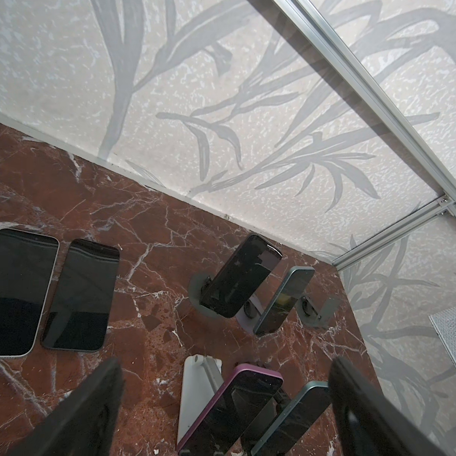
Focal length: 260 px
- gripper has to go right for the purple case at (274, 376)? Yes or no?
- yes
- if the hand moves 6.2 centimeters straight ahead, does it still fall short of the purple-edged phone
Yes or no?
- yes
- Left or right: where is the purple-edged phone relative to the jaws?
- right
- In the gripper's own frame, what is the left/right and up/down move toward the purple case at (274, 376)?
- 5.8 centimeters to the right; 19.1 centimeters down
